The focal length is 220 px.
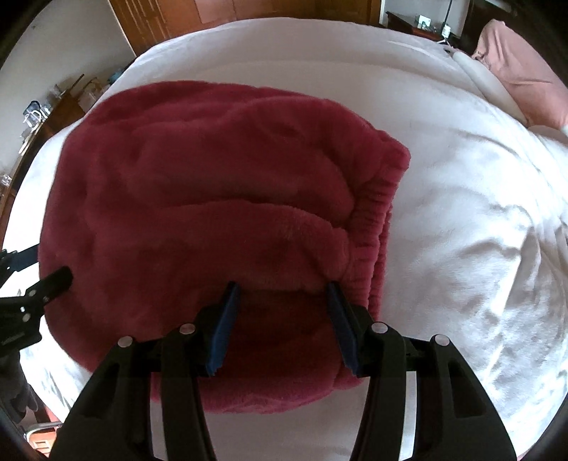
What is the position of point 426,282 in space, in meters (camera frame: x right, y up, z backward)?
(0.126, -0.041, -0.156)

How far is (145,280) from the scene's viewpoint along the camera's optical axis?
12.0cm

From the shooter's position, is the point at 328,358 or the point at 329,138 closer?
the point at 328,358

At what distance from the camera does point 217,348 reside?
0.247 feet

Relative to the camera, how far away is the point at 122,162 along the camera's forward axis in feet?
0.435

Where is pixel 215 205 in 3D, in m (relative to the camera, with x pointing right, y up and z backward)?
(-0.038, 0.017, -0.126)

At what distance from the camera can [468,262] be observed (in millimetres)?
161

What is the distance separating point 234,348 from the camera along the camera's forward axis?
0.112 metres

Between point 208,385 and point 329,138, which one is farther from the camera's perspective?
point 329,138

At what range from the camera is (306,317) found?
0.396ft

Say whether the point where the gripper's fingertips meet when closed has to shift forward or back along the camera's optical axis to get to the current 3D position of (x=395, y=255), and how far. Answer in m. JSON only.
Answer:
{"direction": "forward", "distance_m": 0.037}

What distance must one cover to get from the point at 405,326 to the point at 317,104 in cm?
18.3

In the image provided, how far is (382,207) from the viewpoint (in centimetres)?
12.2

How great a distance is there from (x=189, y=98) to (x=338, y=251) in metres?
0.178

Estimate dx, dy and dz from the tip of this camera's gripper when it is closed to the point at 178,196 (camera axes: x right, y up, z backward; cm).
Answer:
(-6.7, 6.1, -0.1)

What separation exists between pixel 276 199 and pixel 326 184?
0.102 feet

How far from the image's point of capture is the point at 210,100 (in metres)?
0.154

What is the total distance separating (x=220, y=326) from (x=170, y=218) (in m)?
0.076

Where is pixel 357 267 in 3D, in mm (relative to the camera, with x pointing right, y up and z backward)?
(43, -18, -116)

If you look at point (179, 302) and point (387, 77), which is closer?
point (179, 302)

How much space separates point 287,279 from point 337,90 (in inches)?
9.93

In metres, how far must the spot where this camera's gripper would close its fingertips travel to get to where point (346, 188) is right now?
0.076

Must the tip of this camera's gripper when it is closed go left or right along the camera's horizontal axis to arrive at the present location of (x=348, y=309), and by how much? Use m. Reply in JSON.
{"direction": "right", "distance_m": 0.030}

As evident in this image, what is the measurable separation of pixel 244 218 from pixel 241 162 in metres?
0.036

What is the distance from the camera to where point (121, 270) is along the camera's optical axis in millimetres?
120

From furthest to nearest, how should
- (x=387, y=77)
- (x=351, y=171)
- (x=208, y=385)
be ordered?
1. (x=387, y=77)
2. (x=351, y=171)
3. (x=208, y=385)

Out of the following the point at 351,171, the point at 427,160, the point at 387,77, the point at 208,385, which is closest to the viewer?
the point at 208,385
